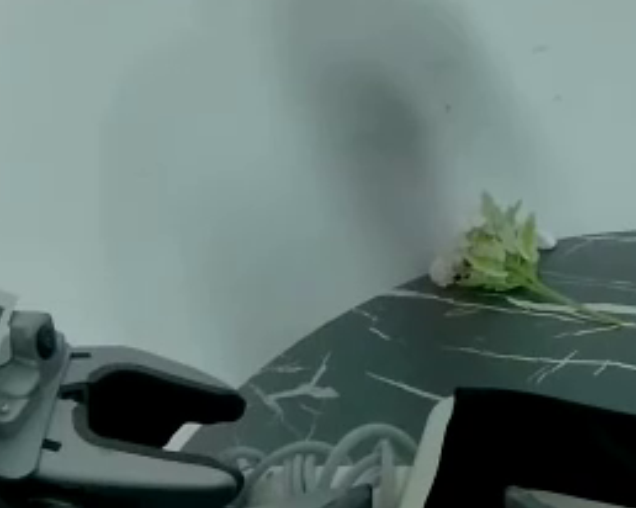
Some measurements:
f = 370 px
- What's the depth to the spot at pixel x=245, y=141, in m? Round it. Digits only.
= 0.54
- Estimate how far the spot at pixel x=134, y=30 lies from the spot at pixel x=245, y=141 in the physical scene. (in m) Round it. Digits only.
= 0.24
- what's the real distance the spot at pixel x=131, y=208 to the spot at pixel x=215, y=102
(in m) Round it. Digits only.
= 0.20
- Find the depth of the spot at pixel x=215, y=102. (in m) Round it. Digits only.
= 0.53
- What's the distance to the spot at pixel x=193, y=62 from the camera position, in m? Round it. Digits only.
= 0.52
- How much is the distance from the spot at pixel x=257, y=341 to the spot at pixel x=193, y=62, in m? Round it. Digits only.
= 0.41
- what depth is the spot at pixel x=134, y=30 at
(in m) Round it. Digits only.
= 0.52
- Is the spot at pixel x=257, y=341 more distant from the camera than 0.29 m? (Y/N)
= Y
